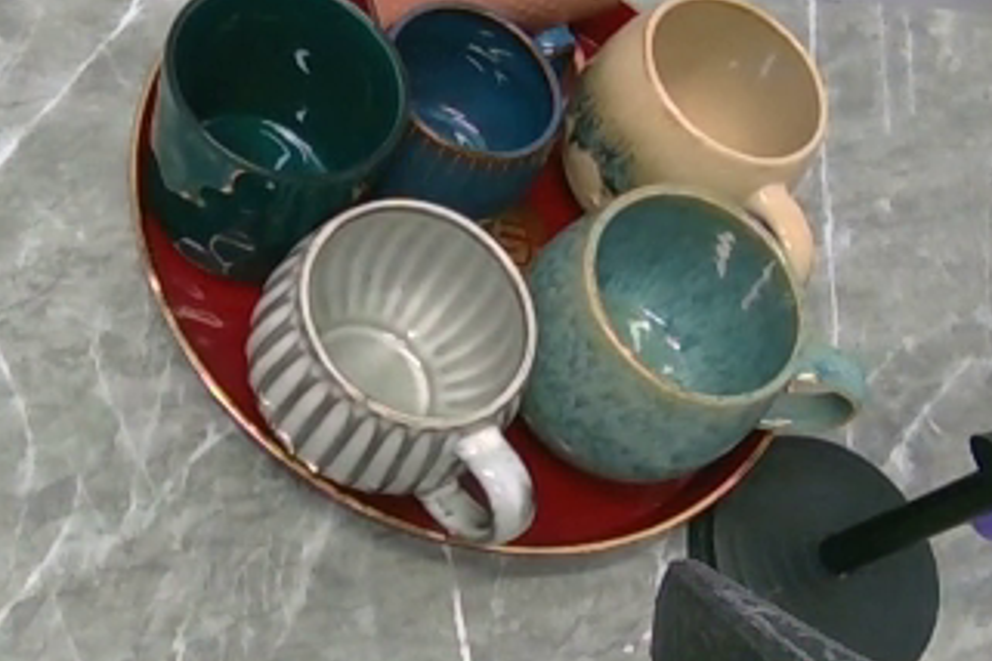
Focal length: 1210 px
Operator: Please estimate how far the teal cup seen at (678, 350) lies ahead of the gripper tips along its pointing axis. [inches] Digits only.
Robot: 10
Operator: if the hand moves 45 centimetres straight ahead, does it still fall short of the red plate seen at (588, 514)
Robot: nope
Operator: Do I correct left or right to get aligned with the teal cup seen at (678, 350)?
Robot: right
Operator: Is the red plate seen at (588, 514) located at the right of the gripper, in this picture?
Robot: yep
